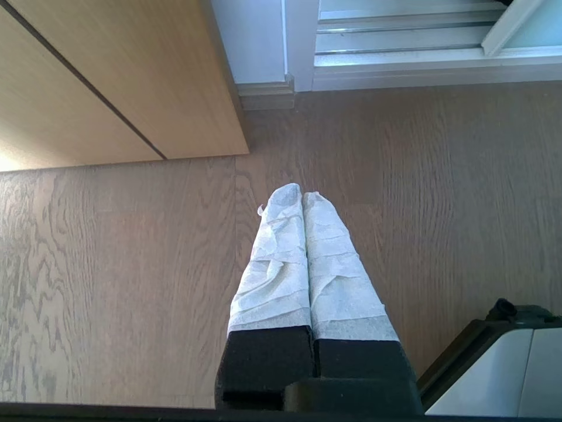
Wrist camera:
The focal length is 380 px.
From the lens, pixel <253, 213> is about 0.706 m away.
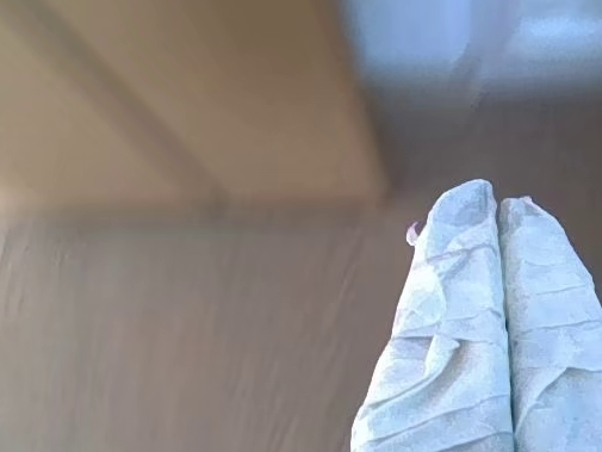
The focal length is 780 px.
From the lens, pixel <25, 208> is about 0.784 m away.
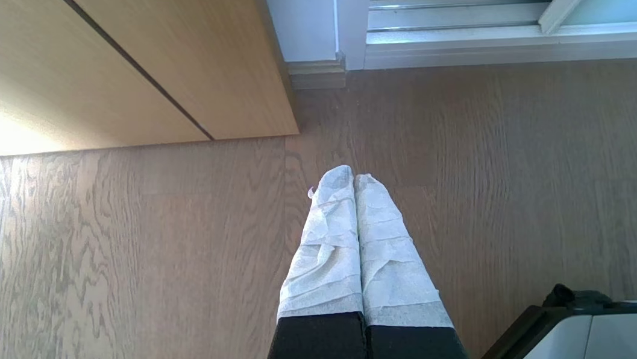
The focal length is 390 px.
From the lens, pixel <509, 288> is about 0.657 m away.
